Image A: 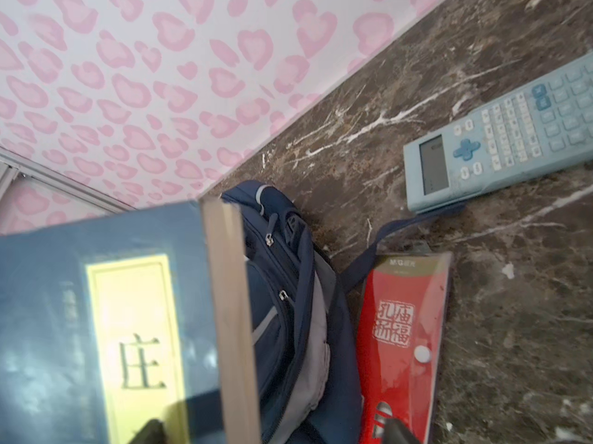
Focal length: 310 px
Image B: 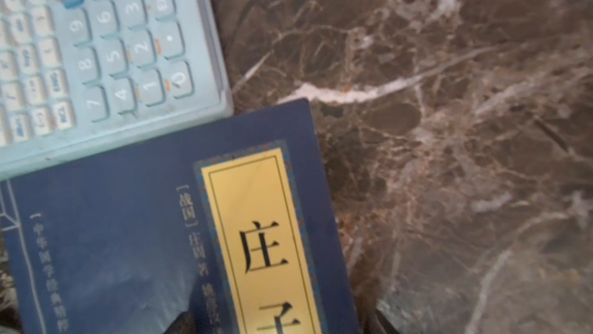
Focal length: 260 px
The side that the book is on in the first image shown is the right.
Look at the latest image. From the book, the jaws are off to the right as seen in the photo.
